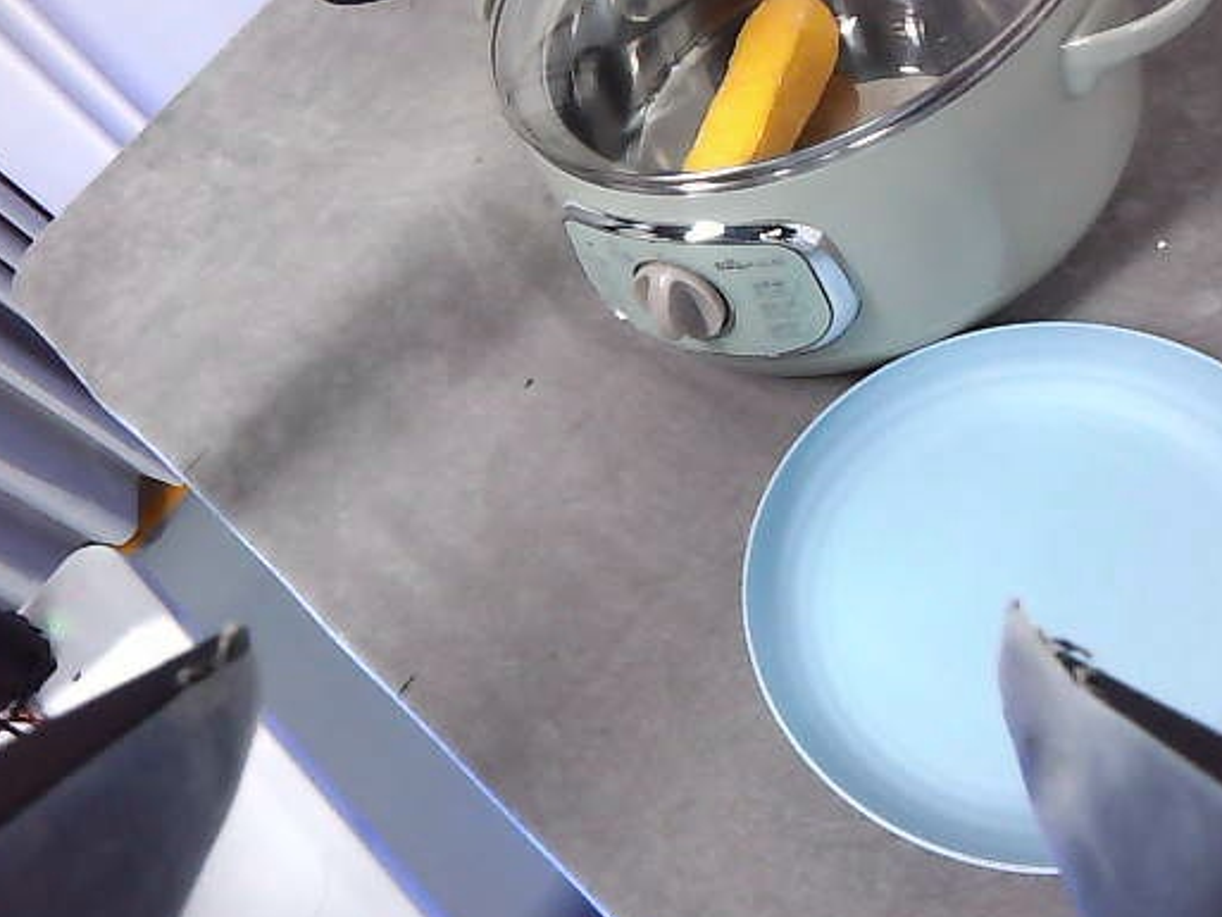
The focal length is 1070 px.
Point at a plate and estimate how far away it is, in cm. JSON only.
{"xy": [1051, 572], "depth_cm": 38.6}
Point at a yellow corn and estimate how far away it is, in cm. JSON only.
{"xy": [761, 84], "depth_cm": 46.1}
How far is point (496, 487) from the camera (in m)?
0.51
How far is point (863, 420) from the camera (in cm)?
43.5
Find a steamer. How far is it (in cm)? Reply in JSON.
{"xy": [906, 191], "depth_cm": 36.6}
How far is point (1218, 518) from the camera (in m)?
0.37
